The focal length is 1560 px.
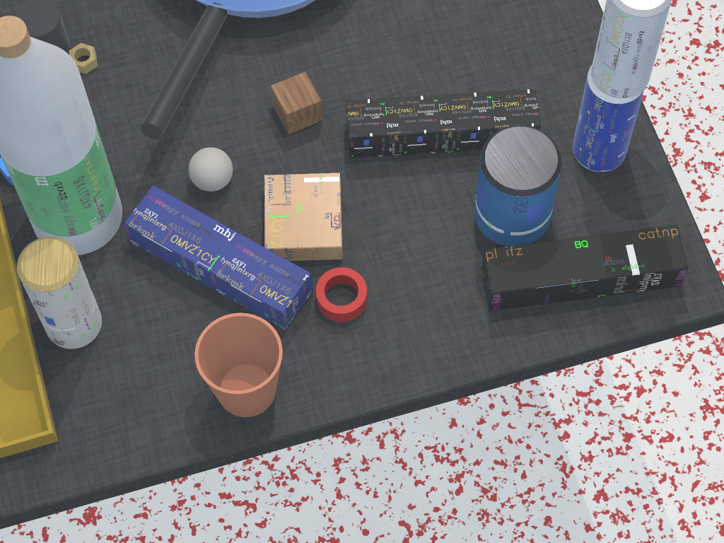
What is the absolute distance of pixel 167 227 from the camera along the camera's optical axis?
1.465m

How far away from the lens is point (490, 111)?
4.967 feet

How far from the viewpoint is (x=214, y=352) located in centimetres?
139.7

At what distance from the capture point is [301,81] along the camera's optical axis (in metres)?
1.535

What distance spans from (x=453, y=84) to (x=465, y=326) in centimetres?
26.7

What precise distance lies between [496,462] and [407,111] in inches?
31.66

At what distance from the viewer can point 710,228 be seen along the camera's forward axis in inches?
92.12

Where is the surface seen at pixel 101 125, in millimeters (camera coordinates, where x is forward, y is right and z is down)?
(1561, -260, -146)

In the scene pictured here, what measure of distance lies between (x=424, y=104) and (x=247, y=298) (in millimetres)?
261

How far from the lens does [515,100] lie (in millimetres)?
1519

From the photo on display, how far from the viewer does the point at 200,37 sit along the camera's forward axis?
60.70 inches

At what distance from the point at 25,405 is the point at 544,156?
525 mm

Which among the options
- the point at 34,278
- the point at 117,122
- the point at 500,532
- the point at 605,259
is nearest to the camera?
the point at 34,278

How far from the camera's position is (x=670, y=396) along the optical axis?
2.223 metres

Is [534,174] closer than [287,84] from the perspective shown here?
Yes

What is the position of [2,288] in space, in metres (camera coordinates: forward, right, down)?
(1.480, -0.341, 0.016)

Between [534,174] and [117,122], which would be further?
[117,122]

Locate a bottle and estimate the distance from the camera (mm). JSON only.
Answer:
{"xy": [54, 143], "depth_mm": 1317}
